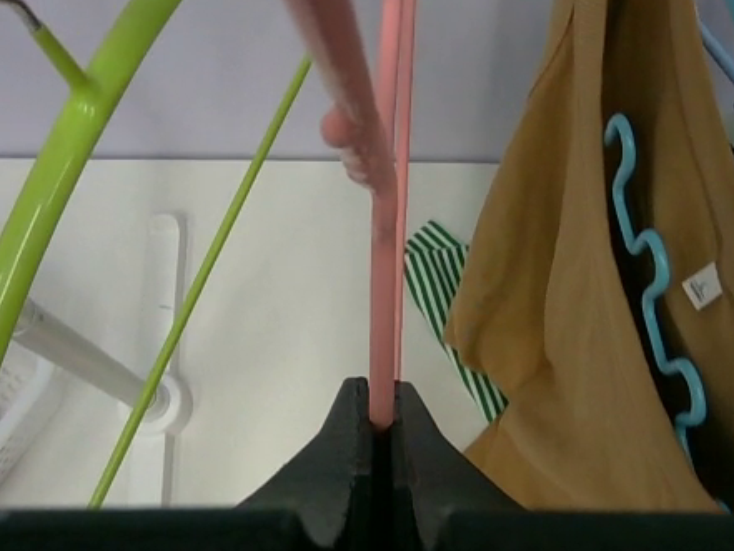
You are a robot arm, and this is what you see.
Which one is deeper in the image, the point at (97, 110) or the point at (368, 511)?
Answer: point at (97, 110)
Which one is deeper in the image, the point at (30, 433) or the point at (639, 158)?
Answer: point at (30, 433)
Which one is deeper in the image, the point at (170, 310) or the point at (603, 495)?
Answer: point at (170, 310)
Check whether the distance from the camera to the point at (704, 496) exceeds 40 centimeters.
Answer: No.
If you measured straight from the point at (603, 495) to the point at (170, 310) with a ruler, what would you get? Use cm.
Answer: 42.7
